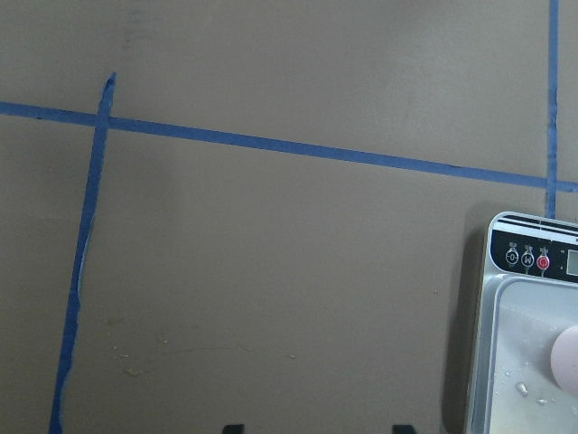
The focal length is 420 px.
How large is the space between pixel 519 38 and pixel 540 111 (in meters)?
0.073

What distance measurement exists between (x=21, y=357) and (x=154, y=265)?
0.393 ft

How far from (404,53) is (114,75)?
25.3cm

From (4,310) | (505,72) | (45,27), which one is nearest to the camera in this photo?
(4,310)

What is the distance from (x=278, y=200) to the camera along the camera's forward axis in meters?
0.355

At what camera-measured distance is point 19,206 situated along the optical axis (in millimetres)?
327

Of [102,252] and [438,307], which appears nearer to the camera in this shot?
[102,252]

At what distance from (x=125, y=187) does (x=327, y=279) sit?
0.182m

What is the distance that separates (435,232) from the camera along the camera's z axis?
372 millimetres

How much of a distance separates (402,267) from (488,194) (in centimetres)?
10.5

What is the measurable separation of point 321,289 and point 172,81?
0.214 m

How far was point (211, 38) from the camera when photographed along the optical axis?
359 millimetres

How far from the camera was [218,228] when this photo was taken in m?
0.347

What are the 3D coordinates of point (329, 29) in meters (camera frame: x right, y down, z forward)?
(0.035, -0.169, 0.375)

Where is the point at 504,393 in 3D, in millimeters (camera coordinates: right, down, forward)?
(171, 138, 333)

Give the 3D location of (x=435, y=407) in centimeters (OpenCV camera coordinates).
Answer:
(12.5, 16.0, 35.8)

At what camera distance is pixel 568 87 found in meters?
0.402

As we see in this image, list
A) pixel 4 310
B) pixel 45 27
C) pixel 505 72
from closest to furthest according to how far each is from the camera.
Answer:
pixel 4 310 → pixel 45 27 → pixel 505 72

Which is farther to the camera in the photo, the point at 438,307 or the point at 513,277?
the point at 438,307

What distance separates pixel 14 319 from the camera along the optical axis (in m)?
0.320

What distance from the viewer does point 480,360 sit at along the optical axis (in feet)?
1.125

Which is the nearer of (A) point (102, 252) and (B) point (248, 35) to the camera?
(A) point (102, 252)

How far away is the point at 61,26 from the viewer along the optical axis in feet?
1.125
